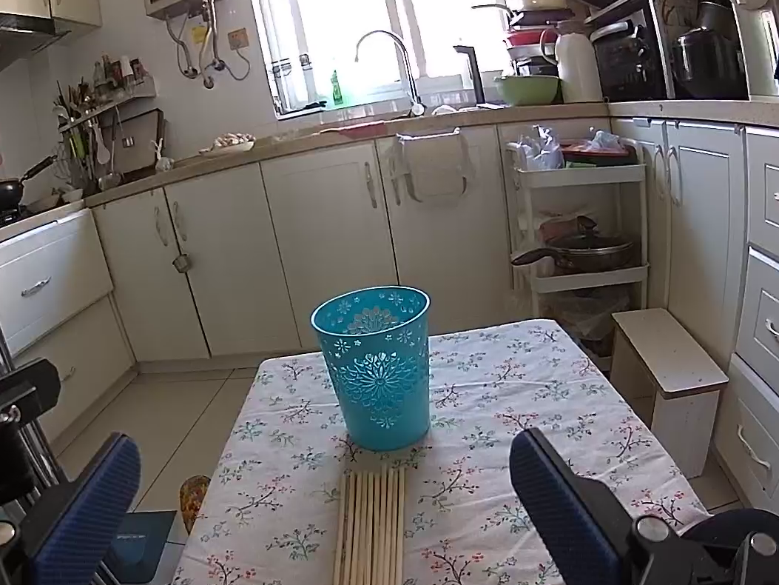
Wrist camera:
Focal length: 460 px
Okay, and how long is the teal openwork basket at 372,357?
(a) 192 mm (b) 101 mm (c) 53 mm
a
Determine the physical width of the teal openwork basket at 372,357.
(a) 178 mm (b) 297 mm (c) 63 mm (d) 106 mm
d
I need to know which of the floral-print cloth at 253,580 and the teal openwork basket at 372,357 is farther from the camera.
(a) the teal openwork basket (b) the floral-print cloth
a
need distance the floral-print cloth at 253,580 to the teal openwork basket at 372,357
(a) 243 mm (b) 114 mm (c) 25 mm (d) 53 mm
a
